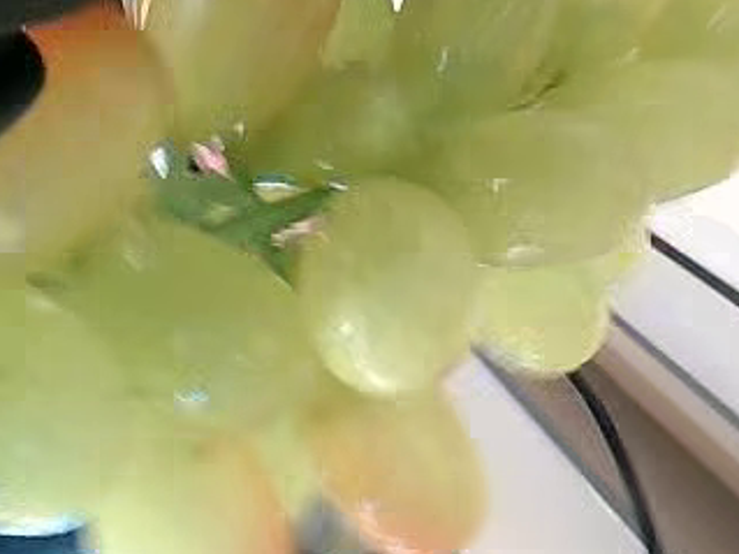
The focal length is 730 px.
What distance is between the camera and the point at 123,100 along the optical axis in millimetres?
72

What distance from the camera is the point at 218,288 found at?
0.08 metres

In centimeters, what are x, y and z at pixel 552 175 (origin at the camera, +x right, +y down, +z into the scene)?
(2.1, -1.2, 8.7)

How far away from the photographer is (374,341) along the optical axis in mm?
81

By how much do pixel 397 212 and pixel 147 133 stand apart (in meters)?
0.03

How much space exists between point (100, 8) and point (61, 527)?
0.190 feet

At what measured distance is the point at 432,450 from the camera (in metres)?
0.10

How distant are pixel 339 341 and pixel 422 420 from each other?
0.81 inches

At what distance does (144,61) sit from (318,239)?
0.091 feet

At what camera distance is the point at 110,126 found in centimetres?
7.1

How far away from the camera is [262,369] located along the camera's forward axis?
0.08 meters

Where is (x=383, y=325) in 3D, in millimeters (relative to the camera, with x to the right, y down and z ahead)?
(2, 6, 81)

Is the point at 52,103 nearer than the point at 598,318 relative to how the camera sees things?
Yes

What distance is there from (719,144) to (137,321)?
0.261ft

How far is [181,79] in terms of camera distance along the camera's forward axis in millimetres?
84

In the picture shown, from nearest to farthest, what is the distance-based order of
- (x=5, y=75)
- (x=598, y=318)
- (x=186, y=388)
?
(x=5, y=75), (x=186, y=388), (x=598, y=318)

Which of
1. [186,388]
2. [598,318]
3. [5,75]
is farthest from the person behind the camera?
[598,318]

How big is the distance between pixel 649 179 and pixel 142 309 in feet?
0.21

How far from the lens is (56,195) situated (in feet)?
0.23

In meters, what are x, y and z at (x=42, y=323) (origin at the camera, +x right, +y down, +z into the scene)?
(-0.034, 0.005, 0.073)

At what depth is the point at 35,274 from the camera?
0.240ft
